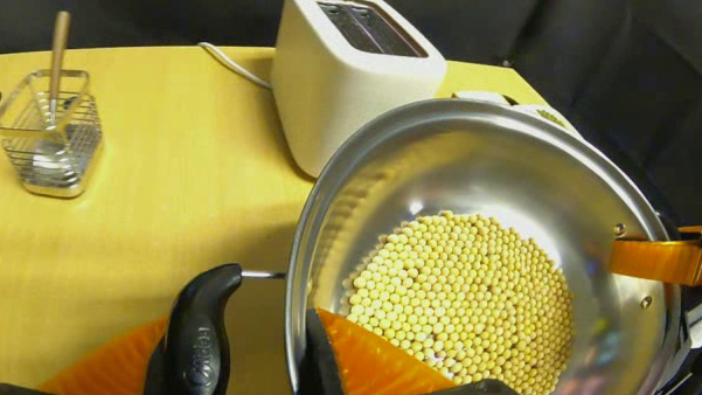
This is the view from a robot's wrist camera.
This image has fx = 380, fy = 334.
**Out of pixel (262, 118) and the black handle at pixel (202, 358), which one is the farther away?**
Pixel (262, 118)

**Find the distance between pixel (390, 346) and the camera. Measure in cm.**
11.7 cm

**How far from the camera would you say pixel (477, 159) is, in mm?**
245 mm

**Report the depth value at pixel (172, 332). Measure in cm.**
10.5 cm

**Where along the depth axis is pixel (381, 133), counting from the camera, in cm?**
18.9 cm

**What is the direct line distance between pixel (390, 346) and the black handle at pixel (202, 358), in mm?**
59 mm

